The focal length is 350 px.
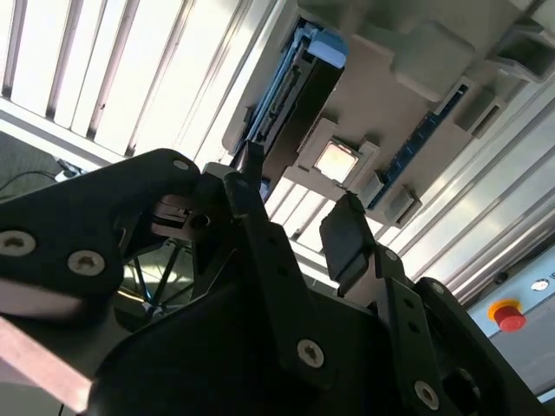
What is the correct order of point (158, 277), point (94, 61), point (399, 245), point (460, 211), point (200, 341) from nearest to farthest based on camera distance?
1. point (200, 341)
2. point (94, 61)
3. point (460, 211)
4. point (399, 245)
5. point (158, 277)

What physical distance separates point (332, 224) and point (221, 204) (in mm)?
57

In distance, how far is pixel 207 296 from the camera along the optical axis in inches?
2.97

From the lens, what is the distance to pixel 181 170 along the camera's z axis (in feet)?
0.34

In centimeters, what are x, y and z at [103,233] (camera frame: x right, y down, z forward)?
(-3.6, 0.6, 7.2)

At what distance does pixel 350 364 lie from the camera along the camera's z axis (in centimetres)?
7.5

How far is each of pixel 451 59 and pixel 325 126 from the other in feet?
0.51

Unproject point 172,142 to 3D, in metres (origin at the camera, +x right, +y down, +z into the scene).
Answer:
(-0.104, -0.064, 0.345)

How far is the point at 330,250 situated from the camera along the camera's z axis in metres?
0.14

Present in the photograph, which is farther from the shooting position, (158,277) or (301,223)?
(158,277)

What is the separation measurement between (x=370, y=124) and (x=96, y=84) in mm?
257

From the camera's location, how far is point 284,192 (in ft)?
1.22

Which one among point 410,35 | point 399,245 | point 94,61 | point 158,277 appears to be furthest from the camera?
point 158,277

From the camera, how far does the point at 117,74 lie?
12.27 inches

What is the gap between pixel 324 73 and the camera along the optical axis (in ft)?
0.52

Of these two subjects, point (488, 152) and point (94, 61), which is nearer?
point (94, 61)

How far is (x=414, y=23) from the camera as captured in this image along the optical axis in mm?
274

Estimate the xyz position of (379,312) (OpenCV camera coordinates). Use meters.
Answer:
(0.028, 0.029, 0.093)

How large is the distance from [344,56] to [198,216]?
9.4 centimetres

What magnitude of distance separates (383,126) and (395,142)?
0.02 metres

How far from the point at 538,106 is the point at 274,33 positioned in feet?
0.82

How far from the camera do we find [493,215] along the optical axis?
0.38 meters
